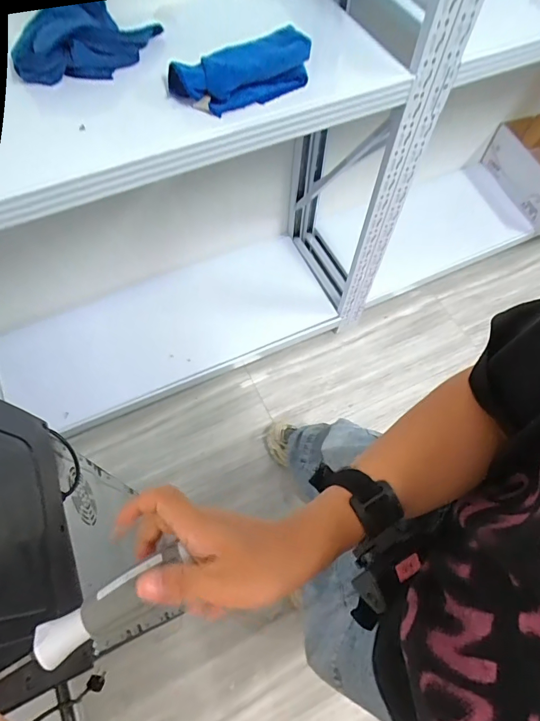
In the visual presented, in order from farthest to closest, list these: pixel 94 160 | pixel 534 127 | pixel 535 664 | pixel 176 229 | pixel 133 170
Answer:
pixel 534 127 → pixel 176 229 → pixel 94 160 → pixel 133 170 → pixel 535 664

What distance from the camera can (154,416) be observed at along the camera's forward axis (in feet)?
4.587

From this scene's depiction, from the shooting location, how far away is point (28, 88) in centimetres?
73.1

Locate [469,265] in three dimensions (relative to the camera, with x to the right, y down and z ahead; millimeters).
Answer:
(769, -367, 1633)

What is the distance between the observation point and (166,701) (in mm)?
1084

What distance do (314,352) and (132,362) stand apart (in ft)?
2.135

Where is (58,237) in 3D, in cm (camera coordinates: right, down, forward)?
(-61.4, -35.6, 122.8)

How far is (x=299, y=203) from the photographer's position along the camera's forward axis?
56.32 inches

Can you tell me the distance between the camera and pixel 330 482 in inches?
13.48

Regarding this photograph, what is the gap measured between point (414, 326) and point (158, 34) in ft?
3.945

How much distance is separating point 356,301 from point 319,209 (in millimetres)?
346

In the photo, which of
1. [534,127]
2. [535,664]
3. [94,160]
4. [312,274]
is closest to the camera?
[535,664]

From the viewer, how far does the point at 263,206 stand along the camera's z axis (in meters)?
1.378

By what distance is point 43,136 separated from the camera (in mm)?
783

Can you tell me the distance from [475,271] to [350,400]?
0.747 metres

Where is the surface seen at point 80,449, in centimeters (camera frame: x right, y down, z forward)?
(-56.6, 26.5, 126.6)

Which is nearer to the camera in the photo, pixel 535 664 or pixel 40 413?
pixel 535 664

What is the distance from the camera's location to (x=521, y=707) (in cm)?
24.6

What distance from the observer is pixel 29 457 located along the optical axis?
0.547 meters

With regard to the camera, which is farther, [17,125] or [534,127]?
[534,127]

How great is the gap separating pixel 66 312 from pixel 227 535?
131.8cm
